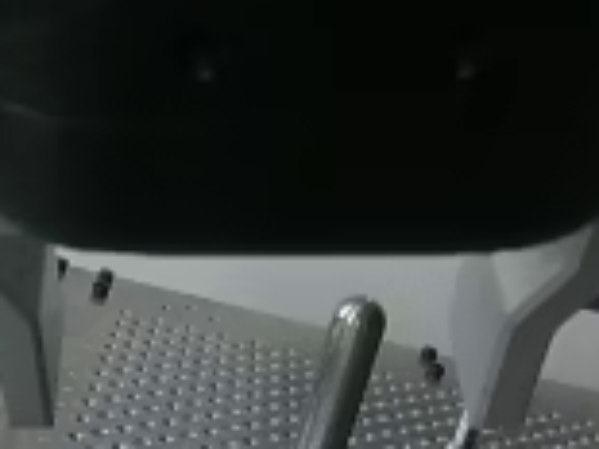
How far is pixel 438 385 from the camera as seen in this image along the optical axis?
70.7 centimetres

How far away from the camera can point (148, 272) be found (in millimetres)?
1209

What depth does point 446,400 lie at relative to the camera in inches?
26.99

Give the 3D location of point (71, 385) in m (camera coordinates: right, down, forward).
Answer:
(-0.111, 0.078, 0.563)

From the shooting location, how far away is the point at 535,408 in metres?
0.71

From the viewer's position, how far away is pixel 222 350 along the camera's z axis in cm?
66.8

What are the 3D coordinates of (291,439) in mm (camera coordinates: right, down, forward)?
(-3, 106, 574)

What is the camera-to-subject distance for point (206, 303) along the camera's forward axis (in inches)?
29.37

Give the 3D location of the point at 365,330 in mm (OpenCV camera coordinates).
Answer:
(14, 23, 254)

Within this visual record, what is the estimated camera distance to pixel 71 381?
22.29 inches

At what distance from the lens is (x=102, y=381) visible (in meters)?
0.58

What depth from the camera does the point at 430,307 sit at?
3.970 ft
